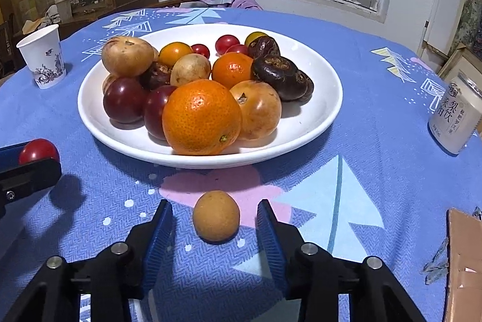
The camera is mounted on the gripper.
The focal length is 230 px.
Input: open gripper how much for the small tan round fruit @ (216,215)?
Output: 2.6 centimeters or so.
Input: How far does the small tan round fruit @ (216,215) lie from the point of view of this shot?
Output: The small tan round fruit @ (216,215) sits about 11.7 centimeters away.
